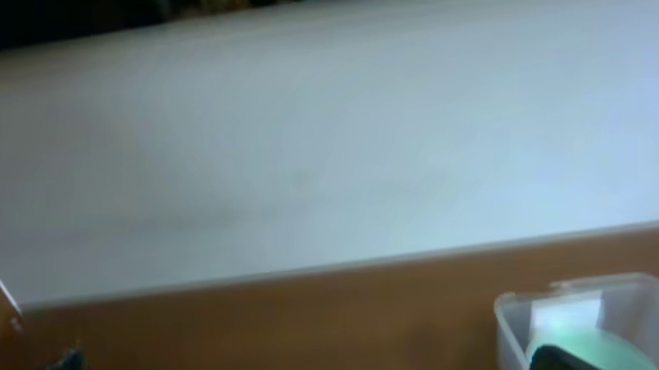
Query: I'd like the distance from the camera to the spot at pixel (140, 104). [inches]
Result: 23.1 in
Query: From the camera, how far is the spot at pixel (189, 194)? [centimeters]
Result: 65.4 cm
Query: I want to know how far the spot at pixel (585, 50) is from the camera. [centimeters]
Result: 58.1 cm
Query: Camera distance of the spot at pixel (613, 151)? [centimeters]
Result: 65.1 cm
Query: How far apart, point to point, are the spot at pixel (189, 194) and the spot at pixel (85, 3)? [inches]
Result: 10.7 in
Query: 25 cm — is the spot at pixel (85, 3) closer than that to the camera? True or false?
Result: false
